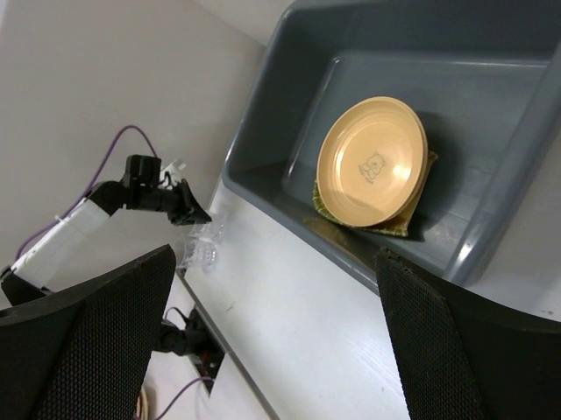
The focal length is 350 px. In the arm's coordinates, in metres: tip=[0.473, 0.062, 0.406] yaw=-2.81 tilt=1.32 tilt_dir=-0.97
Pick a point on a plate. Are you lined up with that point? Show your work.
Plate: at (372, 157)
Going straight down, the gripper lands at: (520, 298)
Error right in the image ≈ -0.151 m
Error up in the image ≈ 0.221 m
Image right, in the arm's axes = (cos(yaw), sin(yaw)) = (cos(-2.81), sin(-2.81)) = (-0.946, -0.326)
Image up, in the arm's axes = (-sin(yaw), cos(yaw)) = (0.326, -0.946)
Move = error right × image right + error up × image up = -0.151 × (-0.946, -0.326) + 0.221 × (0.326, -0.946) = (0.215, -0.160) m
Goal = tip + move = (0.473, 0.062) + (0.215, -0.160) = (0.688, -0.098) m
Length of the move = √(0.215² + (-0.160)²) = 0.268 m
Lined up (within 0.02 m)? 0.268 ≥ 0.02, so no
